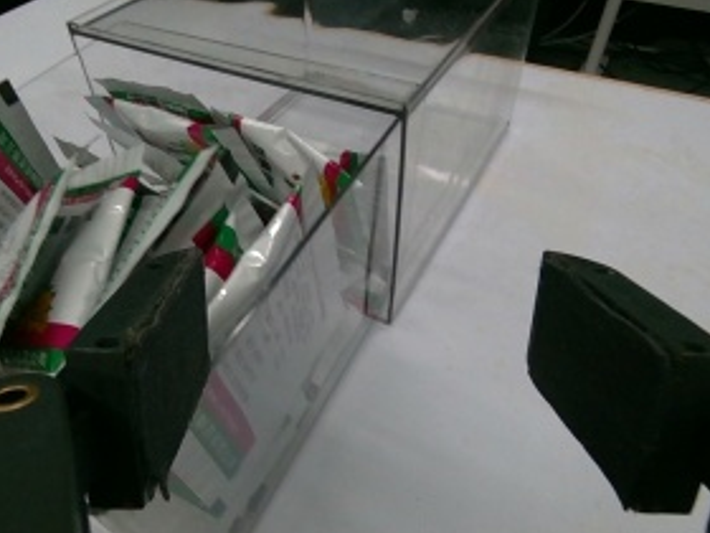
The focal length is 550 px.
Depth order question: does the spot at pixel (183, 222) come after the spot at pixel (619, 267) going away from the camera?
No.

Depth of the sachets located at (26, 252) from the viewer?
Approximately 14.3 cm.

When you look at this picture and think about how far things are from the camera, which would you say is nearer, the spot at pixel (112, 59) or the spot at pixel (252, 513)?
The spot at pixel (252, 513).

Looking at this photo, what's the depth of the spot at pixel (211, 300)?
Approximately 12.8 cm.

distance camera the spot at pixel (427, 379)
Approximately 23.5 cm.

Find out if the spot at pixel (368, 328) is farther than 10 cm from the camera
Yes.

